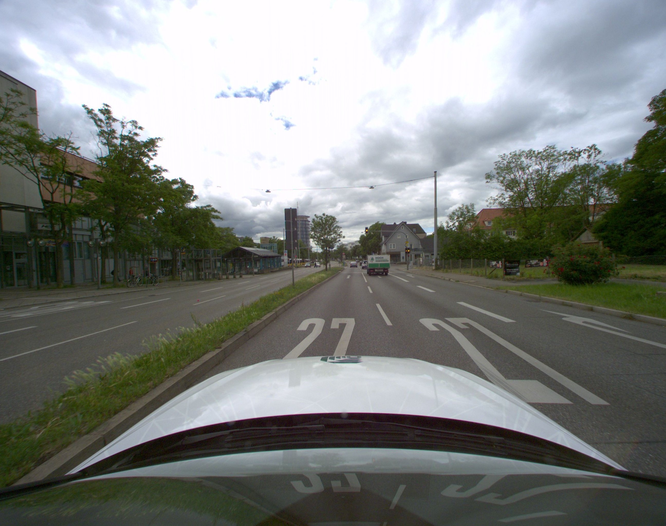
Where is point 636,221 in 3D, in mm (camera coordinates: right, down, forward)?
(26770, -3549, 22363)

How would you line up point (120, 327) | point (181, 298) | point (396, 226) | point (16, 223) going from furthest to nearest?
point (396, 226), point (16, 223), point (181, 298), point (120, 327)

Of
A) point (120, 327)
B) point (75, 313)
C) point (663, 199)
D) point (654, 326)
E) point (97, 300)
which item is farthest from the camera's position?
point (663, 199)

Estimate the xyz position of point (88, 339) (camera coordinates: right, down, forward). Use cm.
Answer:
(-559, 172, 559)

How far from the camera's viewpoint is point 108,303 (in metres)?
13.1

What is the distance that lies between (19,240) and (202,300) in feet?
80.2

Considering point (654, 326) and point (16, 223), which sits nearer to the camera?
point (654, 326)

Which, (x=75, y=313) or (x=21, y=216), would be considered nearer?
(x=75, y=313)

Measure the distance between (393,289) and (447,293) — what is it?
2773 millimetres

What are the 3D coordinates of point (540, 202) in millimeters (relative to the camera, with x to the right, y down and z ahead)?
(24009, -6959, 29533)

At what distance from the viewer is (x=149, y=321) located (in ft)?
24.3

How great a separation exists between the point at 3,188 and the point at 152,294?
762 inches

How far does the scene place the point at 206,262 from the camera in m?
27.7

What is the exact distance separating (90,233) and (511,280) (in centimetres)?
4151

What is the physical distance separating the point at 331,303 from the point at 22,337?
817cm

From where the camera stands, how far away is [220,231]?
47.9 meters

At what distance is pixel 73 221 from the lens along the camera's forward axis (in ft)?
72.2

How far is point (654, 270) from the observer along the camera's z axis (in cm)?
1383

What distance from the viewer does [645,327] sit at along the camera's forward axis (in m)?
5.22

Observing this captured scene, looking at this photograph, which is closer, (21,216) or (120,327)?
(120,327)

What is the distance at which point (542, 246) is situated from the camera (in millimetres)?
28018

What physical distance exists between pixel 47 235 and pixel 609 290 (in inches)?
1596

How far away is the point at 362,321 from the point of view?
629cm
